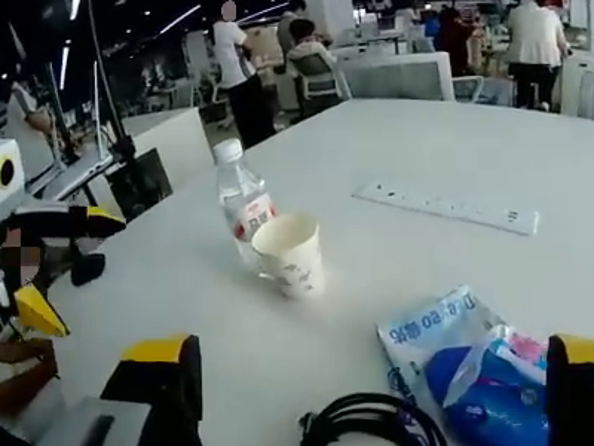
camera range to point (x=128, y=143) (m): 0.831
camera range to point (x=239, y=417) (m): 0.265
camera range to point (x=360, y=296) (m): 0.354
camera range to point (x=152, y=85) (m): 4.600
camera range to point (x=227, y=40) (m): 2.387
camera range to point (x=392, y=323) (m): 0.289
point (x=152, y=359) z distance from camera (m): 0.088
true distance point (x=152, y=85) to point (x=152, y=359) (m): 5.662
